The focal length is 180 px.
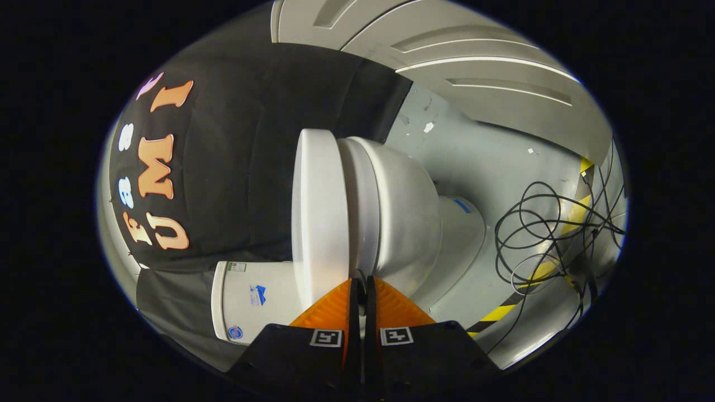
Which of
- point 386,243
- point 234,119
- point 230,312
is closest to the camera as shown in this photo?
point 386,243

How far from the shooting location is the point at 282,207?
106.3cm

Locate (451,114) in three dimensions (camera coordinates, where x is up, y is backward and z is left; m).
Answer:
(0.399, -0.528, -0.326)

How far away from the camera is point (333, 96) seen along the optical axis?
2.465 feet

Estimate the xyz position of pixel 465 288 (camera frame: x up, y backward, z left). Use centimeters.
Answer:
(-26.8, -42.8, -30.0)

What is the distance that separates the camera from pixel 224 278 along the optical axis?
418 mm

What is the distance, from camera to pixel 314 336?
0.198ft

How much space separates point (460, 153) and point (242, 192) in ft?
3.484

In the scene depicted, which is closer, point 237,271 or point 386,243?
point 386,243

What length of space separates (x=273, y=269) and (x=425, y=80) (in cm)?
73.9

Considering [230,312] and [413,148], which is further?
[413,148]

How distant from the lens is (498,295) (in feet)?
1.068

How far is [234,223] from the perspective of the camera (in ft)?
3.131

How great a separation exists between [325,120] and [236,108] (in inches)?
18.80

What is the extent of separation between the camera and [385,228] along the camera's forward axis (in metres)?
0.149

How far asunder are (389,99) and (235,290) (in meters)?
1.234

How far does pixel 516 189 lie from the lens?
0.342 metres
